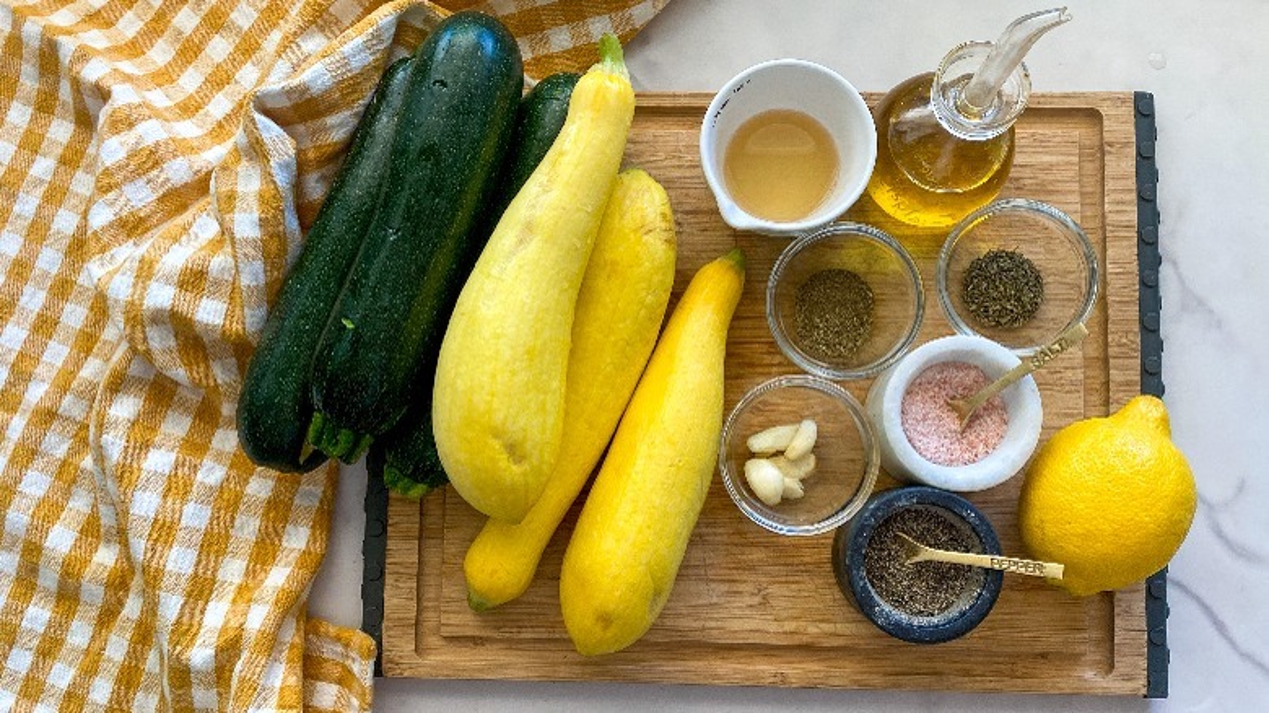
the small glass bowl @ (1037, 246) width, estimated	65 millimetres
the lemon @ (1108, 498) est. width	68 millimetres
grip width for the blue ceramic pinch pot @ (892, 614)	70 millimetres
distance the yellow squash @ (529, 306) to the dark green zucchini @ (417, 233)	65 millimetres
approx. length of the dark green zucchini @ (417, 233)	189 millimetres
estimated 3D distance, the small glass bowl @ (1037, 246) to the white salt bowl @ (955, 474)	113 millimetres
